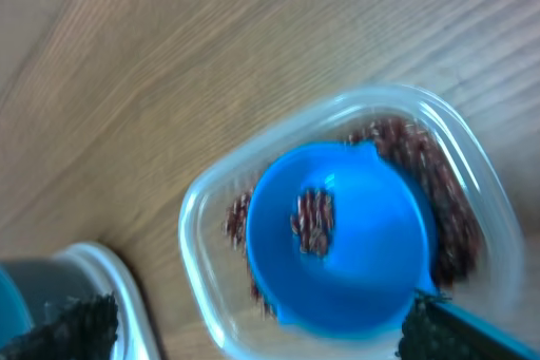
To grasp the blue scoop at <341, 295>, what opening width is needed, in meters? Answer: 0.091 m.
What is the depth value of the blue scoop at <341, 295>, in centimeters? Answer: 18.2 cm.
